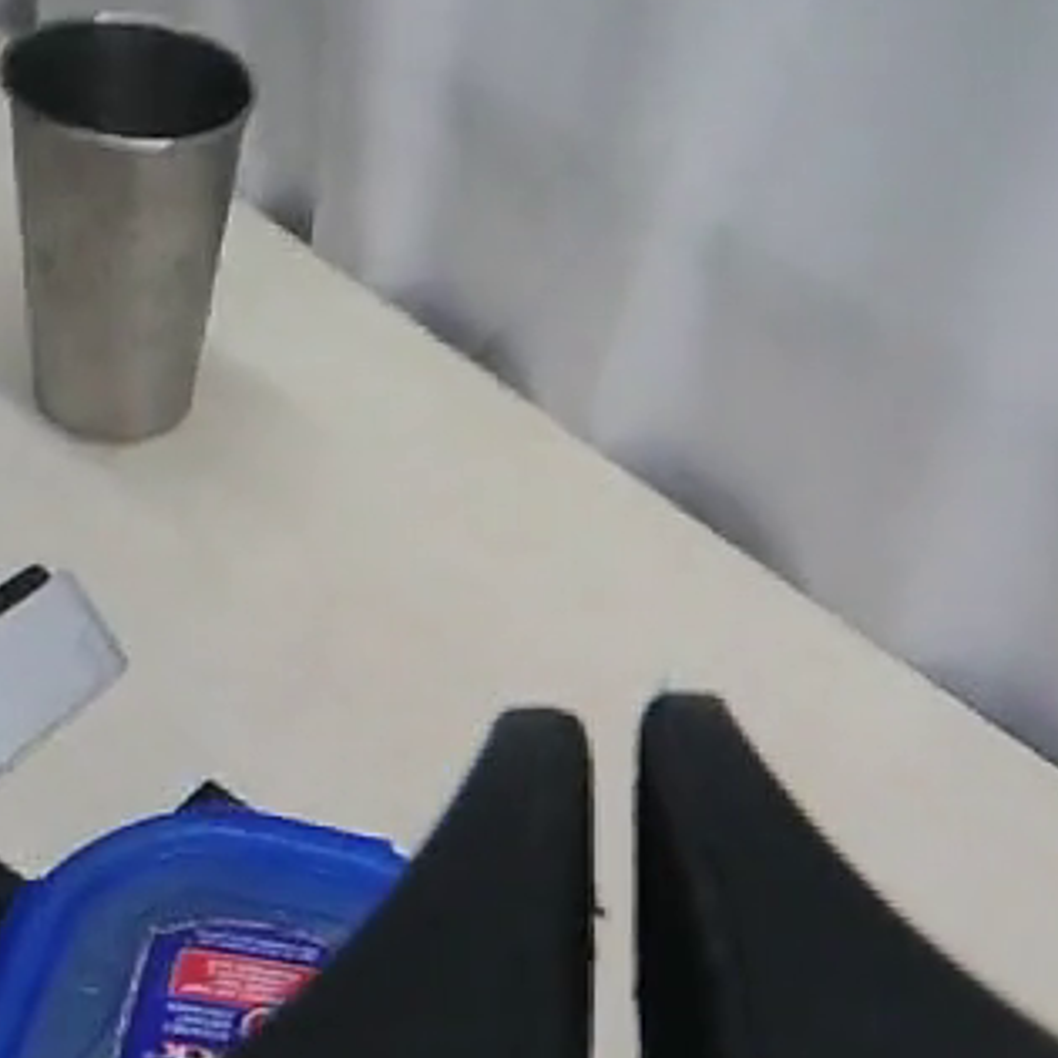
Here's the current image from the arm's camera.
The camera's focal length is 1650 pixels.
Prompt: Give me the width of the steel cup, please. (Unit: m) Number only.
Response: 0.076

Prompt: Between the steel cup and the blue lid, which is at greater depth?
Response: steel cup

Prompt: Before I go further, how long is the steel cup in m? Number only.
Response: 0.173

